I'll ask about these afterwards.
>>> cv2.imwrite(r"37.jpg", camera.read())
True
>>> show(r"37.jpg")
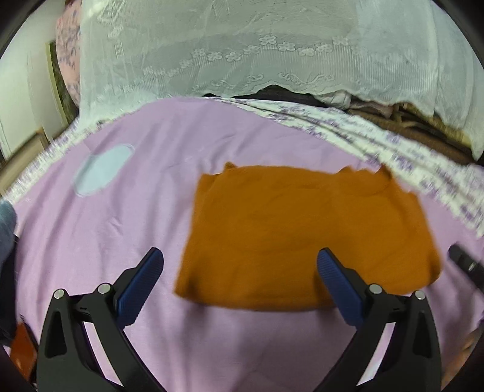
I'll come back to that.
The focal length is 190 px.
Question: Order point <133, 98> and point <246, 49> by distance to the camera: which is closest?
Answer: point <246, 49>

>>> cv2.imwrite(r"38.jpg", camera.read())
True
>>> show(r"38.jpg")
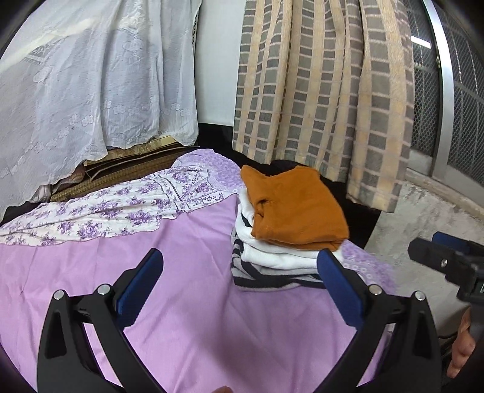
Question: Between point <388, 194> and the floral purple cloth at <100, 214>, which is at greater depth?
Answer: the floral purple cloth at <100, 214>

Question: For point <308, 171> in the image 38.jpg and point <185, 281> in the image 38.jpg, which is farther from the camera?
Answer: point <308, 171> in the image 38.jpg

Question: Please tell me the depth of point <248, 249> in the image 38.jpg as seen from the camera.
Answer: 27.9 cm

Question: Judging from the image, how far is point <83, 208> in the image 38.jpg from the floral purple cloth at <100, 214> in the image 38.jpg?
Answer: 7.2 cm

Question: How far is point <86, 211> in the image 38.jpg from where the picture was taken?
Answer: 39.2 cm

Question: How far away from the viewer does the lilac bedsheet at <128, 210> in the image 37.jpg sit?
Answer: 22.3 cm

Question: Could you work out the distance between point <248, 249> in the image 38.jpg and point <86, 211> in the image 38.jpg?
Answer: 46.0 cm

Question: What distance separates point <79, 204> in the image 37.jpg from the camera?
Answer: 23.9 cm

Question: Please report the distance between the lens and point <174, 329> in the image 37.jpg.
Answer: 12.9 cm

